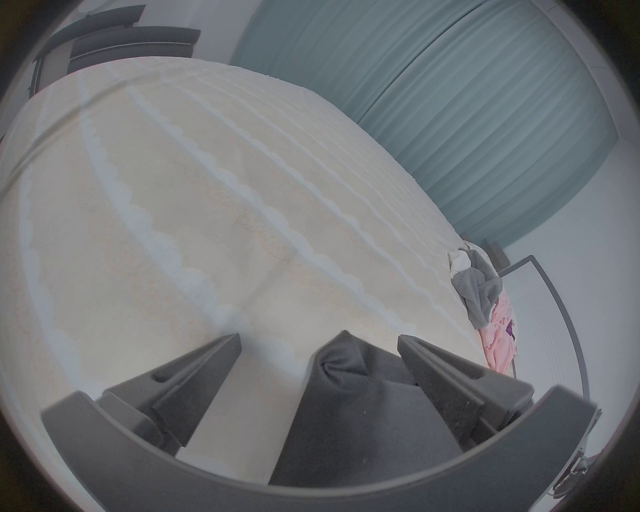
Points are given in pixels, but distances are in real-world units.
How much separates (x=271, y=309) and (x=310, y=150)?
0.239 m

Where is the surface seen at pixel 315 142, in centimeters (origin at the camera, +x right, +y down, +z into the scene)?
(-0.7, -20.1, 27.2)

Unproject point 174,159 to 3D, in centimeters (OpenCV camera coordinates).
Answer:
(-11.7, -7.8, 10.2)

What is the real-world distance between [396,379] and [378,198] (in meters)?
0.271

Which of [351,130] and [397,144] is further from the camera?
[397,144]

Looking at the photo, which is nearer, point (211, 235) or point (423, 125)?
point (211, 235)

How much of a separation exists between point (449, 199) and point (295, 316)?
1.597 meters

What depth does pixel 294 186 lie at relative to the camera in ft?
0.551

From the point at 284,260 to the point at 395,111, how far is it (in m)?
1.490

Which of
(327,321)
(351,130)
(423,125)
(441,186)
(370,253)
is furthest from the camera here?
(441,186)

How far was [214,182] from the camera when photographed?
11.5cm

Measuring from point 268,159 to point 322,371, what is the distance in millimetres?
196

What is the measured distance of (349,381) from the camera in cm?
8.7

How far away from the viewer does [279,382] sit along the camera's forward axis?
77 millimetres

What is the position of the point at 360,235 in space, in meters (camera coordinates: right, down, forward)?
(0.046, -0.024, 0.190)

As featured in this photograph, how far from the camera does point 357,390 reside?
0.085m

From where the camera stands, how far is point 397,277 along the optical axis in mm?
193

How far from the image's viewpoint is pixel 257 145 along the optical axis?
0.559 feet

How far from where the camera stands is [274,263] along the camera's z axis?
4.42 inches

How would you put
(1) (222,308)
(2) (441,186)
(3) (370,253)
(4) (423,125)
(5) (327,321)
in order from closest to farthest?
(1) (222,308) < (5) (327,321) < (3) (370,253) < (4) (423,125) < (2) (441,186)

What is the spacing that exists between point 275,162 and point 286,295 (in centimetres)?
14.4

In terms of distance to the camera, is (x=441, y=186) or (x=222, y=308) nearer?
(x=222, y=308)

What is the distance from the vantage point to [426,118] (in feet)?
2.993
